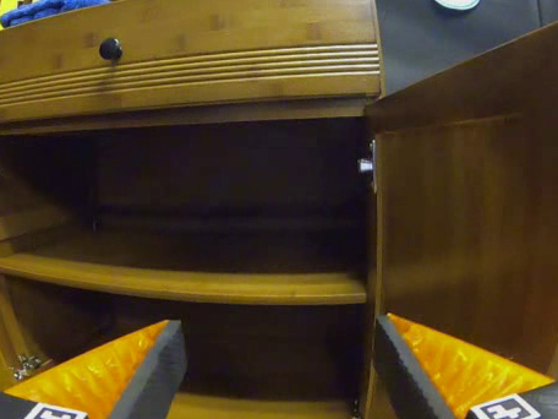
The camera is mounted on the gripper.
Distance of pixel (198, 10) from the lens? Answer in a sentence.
The estimated depth of pixel (198, 10) from the camera is 36 cm.
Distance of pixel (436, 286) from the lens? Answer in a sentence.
The estimated depth of pixel (436, 286) from the camera is 23 cm.
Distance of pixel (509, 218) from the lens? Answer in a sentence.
The estimated depth of pixel (509, 218) from the camera is 15 cm.
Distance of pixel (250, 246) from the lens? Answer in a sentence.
The estimated depth of pixel (250, 246) from the camera is 63 cm.
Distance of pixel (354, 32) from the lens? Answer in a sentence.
The estimated depth of pixel (354, 32) from the camera is 35 cm.
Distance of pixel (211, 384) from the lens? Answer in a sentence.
The estimated depth of pixel (211, 384) from the camera is 68 cm.
